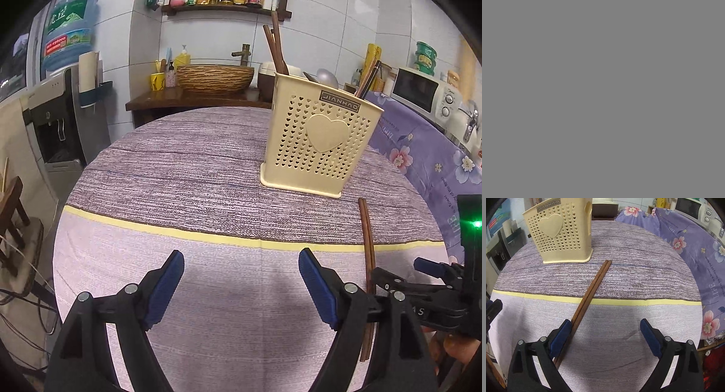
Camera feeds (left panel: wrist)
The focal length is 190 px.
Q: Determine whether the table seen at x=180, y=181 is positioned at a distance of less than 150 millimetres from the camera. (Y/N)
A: N
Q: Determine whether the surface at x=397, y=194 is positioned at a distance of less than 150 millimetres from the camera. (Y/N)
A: N
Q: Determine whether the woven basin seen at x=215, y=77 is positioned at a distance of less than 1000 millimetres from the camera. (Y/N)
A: Y
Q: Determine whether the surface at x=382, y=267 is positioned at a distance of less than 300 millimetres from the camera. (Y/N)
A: Y
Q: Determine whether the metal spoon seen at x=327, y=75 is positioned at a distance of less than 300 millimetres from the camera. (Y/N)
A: Y
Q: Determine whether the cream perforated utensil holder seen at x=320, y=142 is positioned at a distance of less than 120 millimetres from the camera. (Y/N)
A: N
